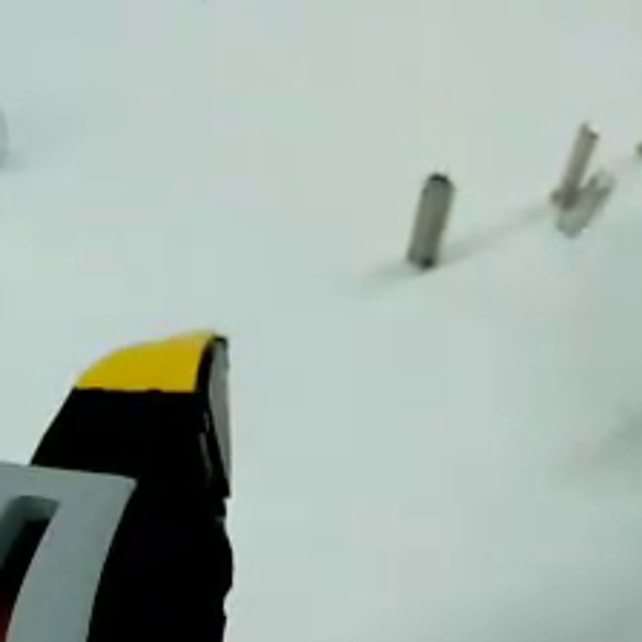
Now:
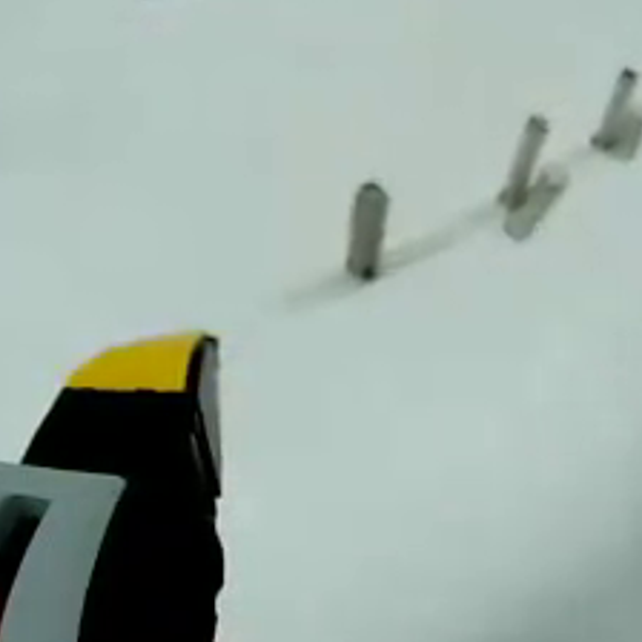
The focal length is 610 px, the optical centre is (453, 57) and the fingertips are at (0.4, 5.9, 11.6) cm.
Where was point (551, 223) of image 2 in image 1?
[599, 223]
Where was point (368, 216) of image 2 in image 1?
[432, 207]
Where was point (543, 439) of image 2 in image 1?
[586, 427]
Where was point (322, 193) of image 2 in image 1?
[382, 187]
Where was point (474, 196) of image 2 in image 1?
[529, 194]
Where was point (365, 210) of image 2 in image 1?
[430, 201]
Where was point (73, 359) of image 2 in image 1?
[91, 356]
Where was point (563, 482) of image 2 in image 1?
[602, 470]
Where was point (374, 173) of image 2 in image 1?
[441, 166]
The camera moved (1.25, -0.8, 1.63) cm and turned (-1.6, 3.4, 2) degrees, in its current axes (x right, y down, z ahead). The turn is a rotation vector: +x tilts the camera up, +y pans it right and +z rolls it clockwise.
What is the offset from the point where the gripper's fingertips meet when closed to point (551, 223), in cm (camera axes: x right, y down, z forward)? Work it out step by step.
Match in image 1: (599, 223)
Lens distortion: too large to triangulate
Estimated depth ~ 32.9 cm
Right of the camera ~ 5.5 cm
Down from the camera ~ 9.3 cm
From the fingertips = (right, down, depth) - fingertips = (5.5, 9.3, 32.9) - (0.4, 5.9, 11.6) = (5.1, 3.4, 21.3) cm
Would the fingertips close on that exact spot? no
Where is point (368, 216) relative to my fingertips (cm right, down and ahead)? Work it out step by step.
Match in image 1: (432, 207)
Lens distortion: small
Corrected for the turn = (432, 207) rotated by (1.6, -3.4, -2) degrees = (401, 191)
Shift in x = 401 - 368 = 33 px
Pixels from centre = 401 - 453 = -52 px
Depth = (focal length * move right - pixels from centre * move ahead) / shift = (610 * 1.25 - (-52) * 1.63) / 33 = (762.5 - (-84.76)) / 33 = 847.26 / 33 = 25.7 cm
Right of the camera ~ -3.7 cm
Down from the camera ~ 6.9 cm
From the fingertips = (right, down, depth) - fingertips = (-3.7, 6.9, 25.7) - (0.4, 5.9, 11.6) = (-4.1, 1.0, 14.1) cm
Would the fingertips close on that exact spot? no
